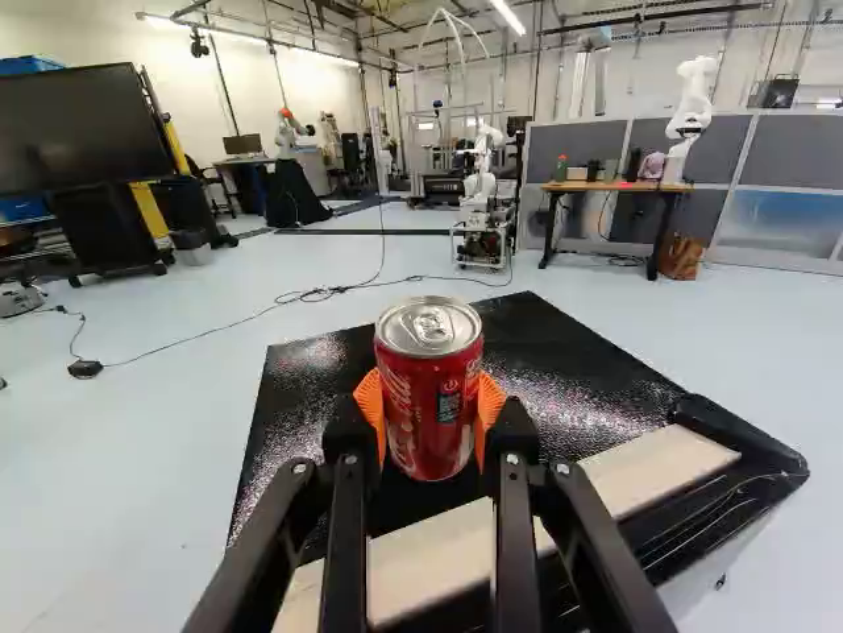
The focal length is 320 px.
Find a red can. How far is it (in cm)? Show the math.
Pixel: (428, 392)
Edge pixels: (382, 389), (477, 389)
Span in the image = 477 - 382 = 95 px
Actual span: about 5.1 cm
Distance = focal length * actual span / span in the image = 320 * 5.1 / 95 = 17.2 cm
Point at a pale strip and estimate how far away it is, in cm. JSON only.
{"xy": [441, 562], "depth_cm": 22.8}
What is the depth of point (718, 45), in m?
5.412
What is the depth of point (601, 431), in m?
0.317
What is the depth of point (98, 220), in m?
2.955
